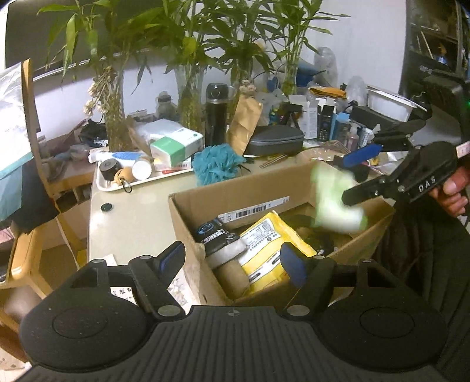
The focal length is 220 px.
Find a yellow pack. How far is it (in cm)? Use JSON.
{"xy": [270, 244], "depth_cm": 24.6}
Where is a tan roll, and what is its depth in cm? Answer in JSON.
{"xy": [231, 275], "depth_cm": 22.7}
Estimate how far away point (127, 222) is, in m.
0.44
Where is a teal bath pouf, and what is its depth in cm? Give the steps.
Location: (215, 167)
Edges: (193, 169), (242, 156)
Size in pixels = √((242 - 193)² + (169 - 156)²) = 51 px
Actual size ≈ 12.9 cm
Depth = focal length · actual size / size in pixels = 220 · 12.9 / 51 = 55.6 cm
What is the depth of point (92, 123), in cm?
75.9
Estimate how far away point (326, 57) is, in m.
1.22
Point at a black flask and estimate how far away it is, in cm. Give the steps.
Location: (217, 113)
Edges: (205, 114), (227, 115)
Size in pixels = √((227 - 205)² + (115 - 114)²) = 22 px
Actual size ≈ 6.1 cm
Depth = focal length · actual size / size in pixels = 220 · 6.1 / 22 = 61.0 cm
